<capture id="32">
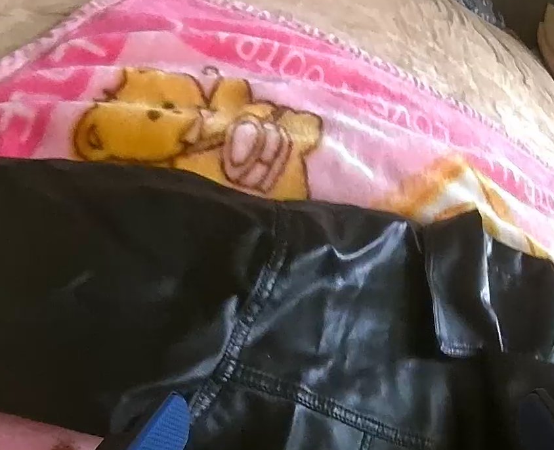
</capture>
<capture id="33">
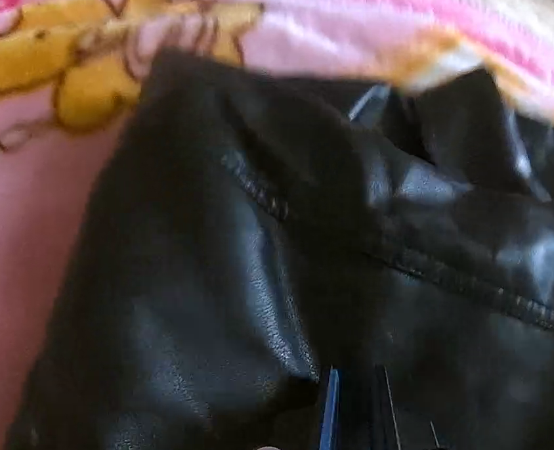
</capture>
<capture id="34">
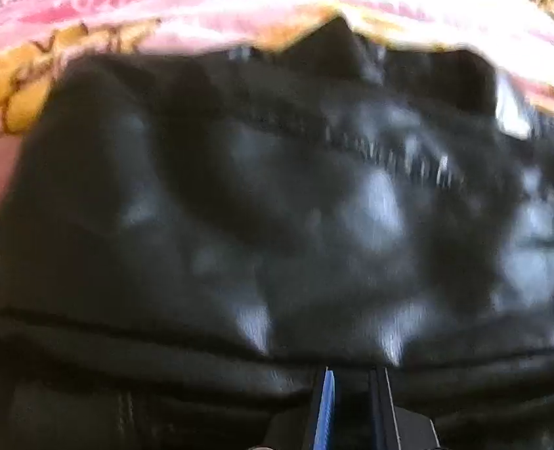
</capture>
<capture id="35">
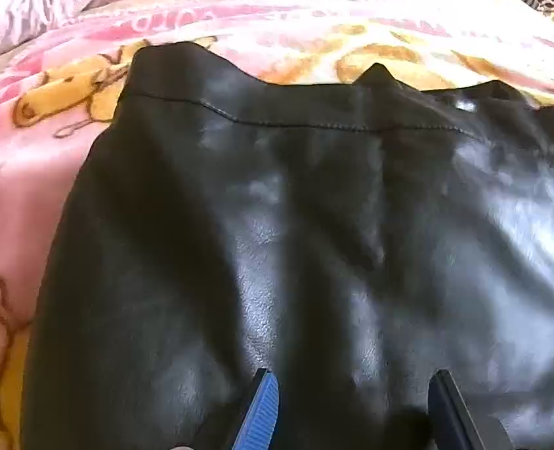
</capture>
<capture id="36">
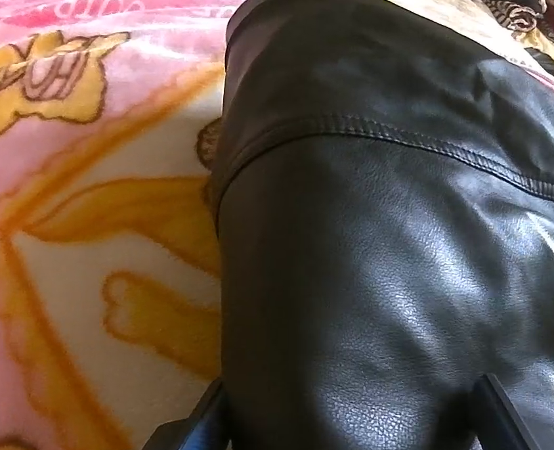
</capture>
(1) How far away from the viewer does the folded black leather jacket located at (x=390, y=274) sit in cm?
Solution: It's roughly 10.9 cm from the lens.
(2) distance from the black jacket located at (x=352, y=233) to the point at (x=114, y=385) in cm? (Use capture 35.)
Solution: 10.2 cm or so.
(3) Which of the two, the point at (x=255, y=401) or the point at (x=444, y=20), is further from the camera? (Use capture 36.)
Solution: It would be the point at (x=444, y=20).
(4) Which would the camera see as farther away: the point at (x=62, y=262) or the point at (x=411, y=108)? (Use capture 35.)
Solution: the point at (x=411, y=108)
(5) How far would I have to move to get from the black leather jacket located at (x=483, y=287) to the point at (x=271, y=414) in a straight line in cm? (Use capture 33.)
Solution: I'd say 9.1 cm.
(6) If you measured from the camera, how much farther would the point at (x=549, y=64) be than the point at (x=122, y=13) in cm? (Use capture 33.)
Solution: by 14.0 cm
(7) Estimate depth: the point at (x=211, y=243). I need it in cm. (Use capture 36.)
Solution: Looks like 21.2 cm.
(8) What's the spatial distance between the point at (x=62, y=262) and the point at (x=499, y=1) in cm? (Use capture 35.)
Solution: 114.8 cm
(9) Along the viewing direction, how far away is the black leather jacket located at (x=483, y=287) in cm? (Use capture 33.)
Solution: Estimated at 13.6 cm.
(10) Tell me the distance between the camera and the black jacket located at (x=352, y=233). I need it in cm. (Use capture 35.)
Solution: Its depth is about 15.5 cm.
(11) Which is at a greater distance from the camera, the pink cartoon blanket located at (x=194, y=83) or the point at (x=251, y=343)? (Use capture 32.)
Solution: The more distant is the pink cartoon blanket located at (x=194, y=83).
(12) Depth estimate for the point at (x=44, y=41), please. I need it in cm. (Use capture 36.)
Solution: Estimated at 34.3 cm.
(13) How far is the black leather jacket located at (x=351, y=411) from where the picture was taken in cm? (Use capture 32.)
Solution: That's 21.3 cm.
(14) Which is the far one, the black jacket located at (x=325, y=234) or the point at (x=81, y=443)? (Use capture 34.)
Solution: The black jacket located at (x=325, y=234) is further away.
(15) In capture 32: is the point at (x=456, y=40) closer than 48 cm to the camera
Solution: no
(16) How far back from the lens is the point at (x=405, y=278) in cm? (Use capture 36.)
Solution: Roughly 11.0 cm.
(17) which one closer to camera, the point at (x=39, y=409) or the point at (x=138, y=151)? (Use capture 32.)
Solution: The point at (x=39, y=409) is closer.
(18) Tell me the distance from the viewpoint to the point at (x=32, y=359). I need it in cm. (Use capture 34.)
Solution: That's 10.8 cm.
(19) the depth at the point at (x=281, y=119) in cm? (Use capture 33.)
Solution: Maybe 17.4 cm.
